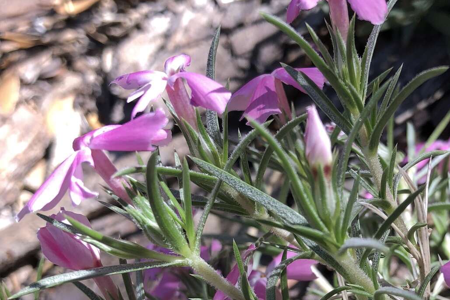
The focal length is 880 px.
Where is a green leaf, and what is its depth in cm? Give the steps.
Location: (92, 273)
Endpoints: (10, 296), (182, 259)
Size in pixels = √((182 - 10)² + (296 - 259)²) = 176 px
Actual size ≈ 2.3 cm
Depth = focal length · actual size / size in pixels = 880 · 2.3 / 176 = 11.5 cm
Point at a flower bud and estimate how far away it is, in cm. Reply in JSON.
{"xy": [317, 142], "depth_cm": 10.5}
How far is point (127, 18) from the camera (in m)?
0.273
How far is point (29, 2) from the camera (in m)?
0.287
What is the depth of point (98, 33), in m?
0.275
